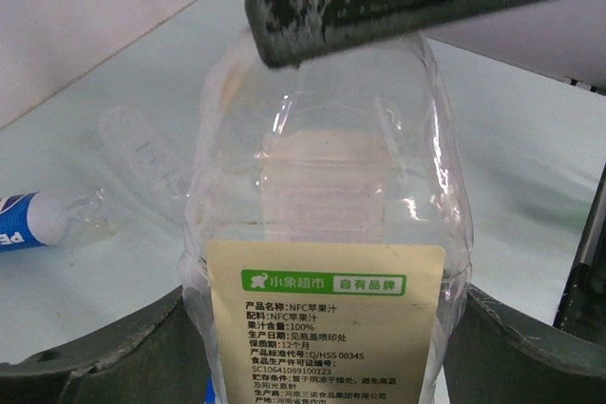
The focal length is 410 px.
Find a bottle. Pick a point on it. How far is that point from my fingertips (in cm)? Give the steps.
Where the fingertips would meet: at (330, 277), depth ≈ 14.9 cm
Bottle: at (53, 218), depth ≈ 40.5 cm
Forward = object depth - fingertip depth = 40.5 - 14.9 = 25.6 cm
Right of the fingertips ≈ -28.2 cm
Down from the fingertips ≈ -2.9 cm
Straight-line distance = √(forward² + right² + down²) = √(25.6² + (-28.2)² + (-2.9)²) = 38.2 cm
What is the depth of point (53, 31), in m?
0.569
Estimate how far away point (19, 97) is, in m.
0.564
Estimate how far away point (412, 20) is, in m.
0.069
